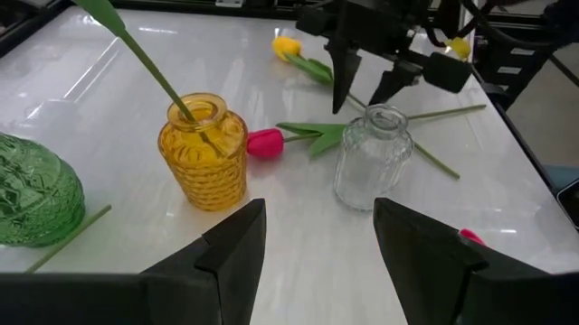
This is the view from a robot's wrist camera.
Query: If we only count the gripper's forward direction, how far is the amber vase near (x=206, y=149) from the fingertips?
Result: Approximately 121 millimeters
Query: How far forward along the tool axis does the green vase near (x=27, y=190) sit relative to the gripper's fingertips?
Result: Approximately 97 millimeters
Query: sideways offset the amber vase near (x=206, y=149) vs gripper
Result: Left by 77 millimeters
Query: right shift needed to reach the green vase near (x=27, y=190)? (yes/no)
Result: No
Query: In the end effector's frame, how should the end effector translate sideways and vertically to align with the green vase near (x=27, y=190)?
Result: Left by 205 millimeters, down by 35 millimeters
